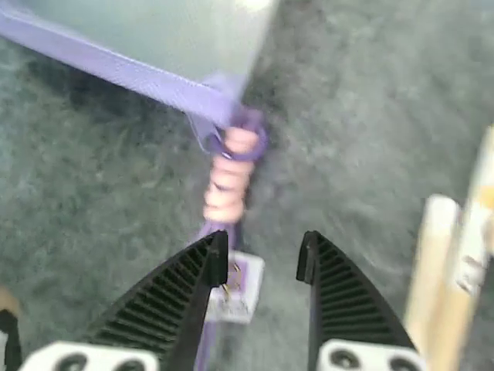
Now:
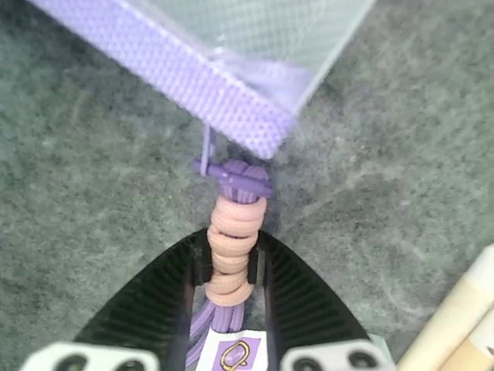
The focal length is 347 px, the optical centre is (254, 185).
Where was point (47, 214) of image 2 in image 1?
[99, 232]
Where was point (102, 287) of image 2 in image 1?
hidden
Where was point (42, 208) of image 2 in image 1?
[96, 227]
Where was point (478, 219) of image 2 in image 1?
[415, 179]
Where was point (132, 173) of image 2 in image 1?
[155, 188]
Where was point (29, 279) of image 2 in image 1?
[86, 291]
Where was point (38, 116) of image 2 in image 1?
[92, 159]
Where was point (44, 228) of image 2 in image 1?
[96, 243]
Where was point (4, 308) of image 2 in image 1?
[64, 324]
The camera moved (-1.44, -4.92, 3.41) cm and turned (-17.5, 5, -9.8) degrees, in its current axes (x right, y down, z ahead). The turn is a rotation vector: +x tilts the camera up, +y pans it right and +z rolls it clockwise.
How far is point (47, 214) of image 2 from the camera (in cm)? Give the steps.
Same point in image 1: (99, 232)
Lens distortion: small
Without the rotation = (99, 232) rotated by (17.5, -5, 9.8) degrees = (61, 93)
Disparity in y = 93 − 214 = -121 px
Pixels from centre = 93 − 185 = -92 px
Depth = (focal length × move down − pixels from centre × move ahead) ÷ disparity = (347 × (-4.92) − (-92) × 3.41) ÷ (-121) = (-1707.24 − (-313.72)) ÷ (-121) = -1393.52 ÷ (-121) = 11.5 cm
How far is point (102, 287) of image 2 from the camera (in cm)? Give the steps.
Same point in image 1: hidden, so can't triangulate
Depth by eye ≈ 12.7 cm
